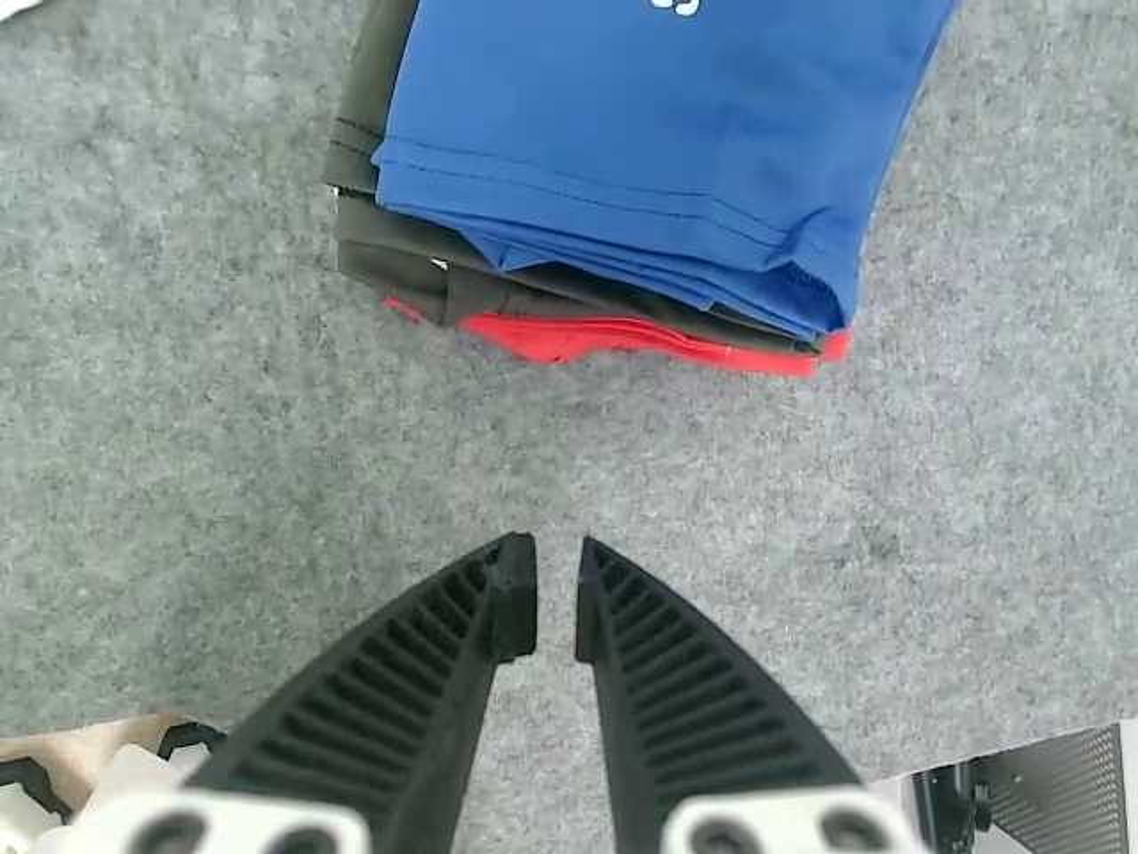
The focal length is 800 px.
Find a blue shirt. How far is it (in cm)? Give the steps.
Pixel: (658, 107)
Opposite edges: (402, 62), (885, 170)
Apparent size = sqrt((885 - 402)**2 + (170 - 62)**2) = 495 px
Physical size ~ 14.1 cm
Depth = focal length * physical size / apparent size = 800 * 14.1 / 495 = 22.8 cm
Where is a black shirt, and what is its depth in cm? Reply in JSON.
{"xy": [383, 223], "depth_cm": 22.6}
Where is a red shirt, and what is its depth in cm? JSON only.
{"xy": [623, 337], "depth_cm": 25.7}
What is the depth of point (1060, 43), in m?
0.302
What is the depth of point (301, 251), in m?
0.252
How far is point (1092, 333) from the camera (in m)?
0.326
